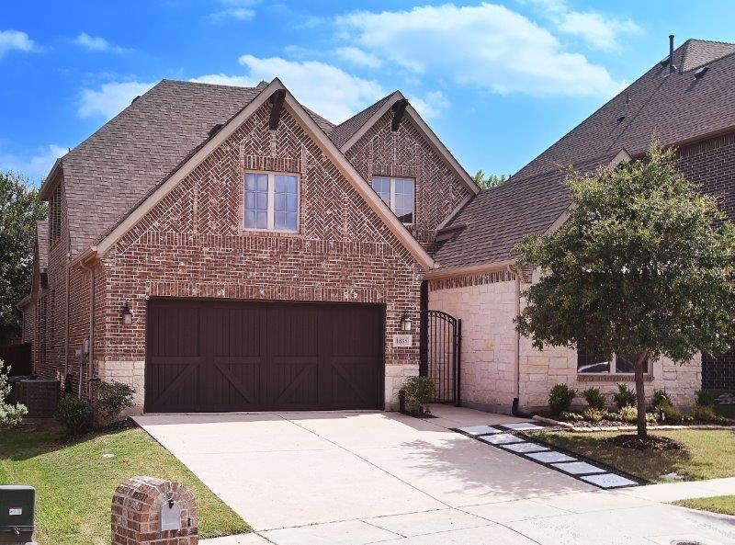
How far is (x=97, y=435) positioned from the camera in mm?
15594

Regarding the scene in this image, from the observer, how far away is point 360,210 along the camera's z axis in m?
18.7

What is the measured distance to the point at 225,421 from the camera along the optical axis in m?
16.5

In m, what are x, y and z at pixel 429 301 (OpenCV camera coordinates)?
(1.58, 0.75, 22.25)

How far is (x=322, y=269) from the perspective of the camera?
60.2 ft

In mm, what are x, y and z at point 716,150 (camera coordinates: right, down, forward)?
(8553, -2997, 21438)

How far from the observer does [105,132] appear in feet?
75.6

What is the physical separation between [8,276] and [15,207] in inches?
118

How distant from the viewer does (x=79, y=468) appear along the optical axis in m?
13.0

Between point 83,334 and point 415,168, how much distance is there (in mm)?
10244

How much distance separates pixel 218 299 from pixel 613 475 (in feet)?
28.0

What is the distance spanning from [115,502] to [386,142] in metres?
17.8

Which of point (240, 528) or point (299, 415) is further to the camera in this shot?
point (299, 415)

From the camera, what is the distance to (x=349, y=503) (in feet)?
35.7

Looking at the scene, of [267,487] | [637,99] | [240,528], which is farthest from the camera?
[637,99]

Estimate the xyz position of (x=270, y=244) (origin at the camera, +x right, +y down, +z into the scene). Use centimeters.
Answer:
(-199, -57, 1794)

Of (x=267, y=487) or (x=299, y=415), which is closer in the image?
(x=267, y=487)

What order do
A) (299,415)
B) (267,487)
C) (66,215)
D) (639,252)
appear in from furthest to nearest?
(66,215) → (299,415) → (639,252) → (267,487)

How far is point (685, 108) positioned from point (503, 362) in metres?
9.75

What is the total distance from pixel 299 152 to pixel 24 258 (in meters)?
23.3

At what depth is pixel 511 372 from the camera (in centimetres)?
1822

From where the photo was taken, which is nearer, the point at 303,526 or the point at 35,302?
the point at 303,526

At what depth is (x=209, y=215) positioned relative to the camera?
1747 cm
